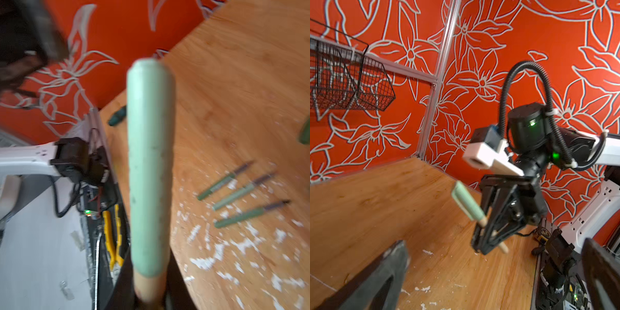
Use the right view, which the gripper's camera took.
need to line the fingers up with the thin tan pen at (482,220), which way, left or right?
left

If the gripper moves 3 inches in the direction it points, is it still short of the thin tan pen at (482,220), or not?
yes

